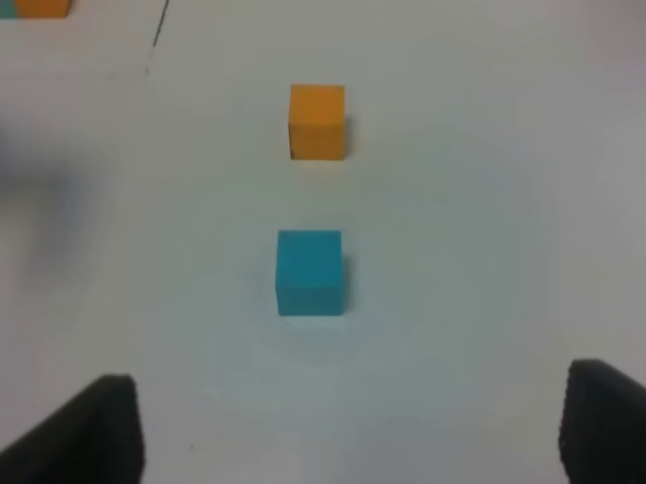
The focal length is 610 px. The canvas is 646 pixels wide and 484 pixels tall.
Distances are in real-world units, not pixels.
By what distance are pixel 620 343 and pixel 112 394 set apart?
371mm

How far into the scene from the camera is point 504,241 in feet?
1.457

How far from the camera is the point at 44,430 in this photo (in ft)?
0.310

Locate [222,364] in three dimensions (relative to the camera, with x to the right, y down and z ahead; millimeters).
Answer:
(-64, 76, 385)

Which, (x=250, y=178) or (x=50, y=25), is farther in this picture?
(x=50, y=25)

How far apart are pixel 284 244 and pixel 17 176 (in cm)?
23.1

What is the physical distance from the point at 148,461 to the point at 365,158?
27.1cm

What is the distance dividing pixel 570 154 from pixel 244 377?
0.312m

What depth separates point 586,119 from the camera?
51.9cm

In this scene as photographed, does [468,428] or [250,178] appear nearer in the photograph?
[468,428]

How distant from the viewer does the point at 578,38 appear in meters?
0.583

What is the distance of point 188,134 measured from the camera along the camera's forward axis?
50.3 centimetres

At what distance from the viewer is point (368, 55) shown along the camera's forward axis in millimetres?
565

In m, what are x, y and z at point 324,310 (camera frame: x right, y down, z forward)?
(0.000, 0.044, 0.398)

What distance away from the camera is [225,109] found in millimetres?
521

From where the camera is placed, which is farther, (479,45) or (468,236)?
(479,45)

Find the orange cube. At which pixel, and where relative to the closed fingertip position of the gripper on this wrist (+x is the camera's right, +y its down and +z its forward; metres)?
(318, 121), offset (-0.007, -0.119, 0.333)

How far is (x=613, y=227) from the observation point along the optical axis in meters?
0.453
